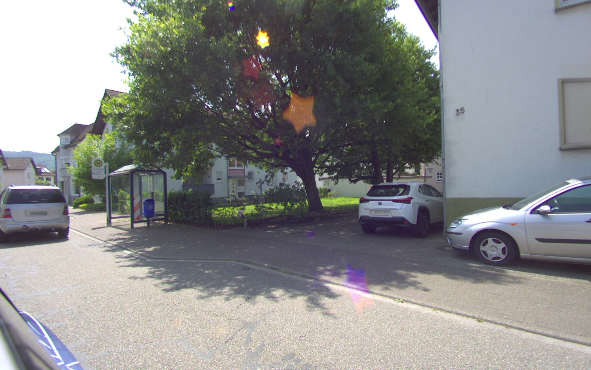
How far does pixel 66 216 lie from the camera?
9860 mm

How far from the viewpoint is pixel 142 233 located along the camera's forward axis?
424 inches

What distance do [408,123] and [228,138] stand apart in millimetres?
8773

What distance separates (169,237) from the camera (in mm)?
9739

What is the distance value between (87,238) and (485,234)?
11.8 metres

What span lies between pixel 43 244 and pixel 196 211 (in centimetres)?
480

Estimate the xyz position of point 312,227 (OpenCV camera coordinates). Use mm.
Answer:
(813, 1565, 11450)

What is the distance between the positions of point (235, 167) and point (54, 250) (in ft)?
74.9

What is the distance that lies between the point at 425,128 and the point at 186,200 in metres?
13.3

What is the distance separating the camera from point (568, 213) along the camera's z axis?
4.60 metres

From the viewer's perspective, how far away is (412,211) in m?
7.84

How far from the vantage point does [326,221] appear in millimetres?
13634

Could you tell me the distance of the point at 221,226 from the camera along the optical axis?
1132 centimetres

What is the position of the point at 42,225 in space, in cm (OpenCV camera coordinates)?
(-752, 122, 930)

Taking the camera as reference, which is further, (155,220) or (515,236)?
(155,220)

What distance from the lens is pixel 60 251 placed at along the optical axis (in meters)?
8.27

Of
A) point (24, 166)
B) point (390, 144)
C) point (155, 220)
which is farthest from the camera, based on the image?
point (24, 166)

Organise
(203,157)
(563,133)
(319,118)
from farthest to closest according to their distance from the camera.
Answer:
(203,157), (319,118), (563,133)

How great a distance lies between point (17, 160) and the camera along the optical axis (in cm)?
7515

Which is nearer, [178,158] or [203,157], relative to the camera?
[178,158]

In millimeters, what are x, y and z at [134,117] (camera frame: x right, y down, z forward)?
(-5736, -2360, 11243)

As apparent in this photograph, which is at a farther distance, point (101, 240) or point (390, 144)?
point (390, 144)

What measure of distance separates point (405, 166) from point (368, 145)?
569 centimetres
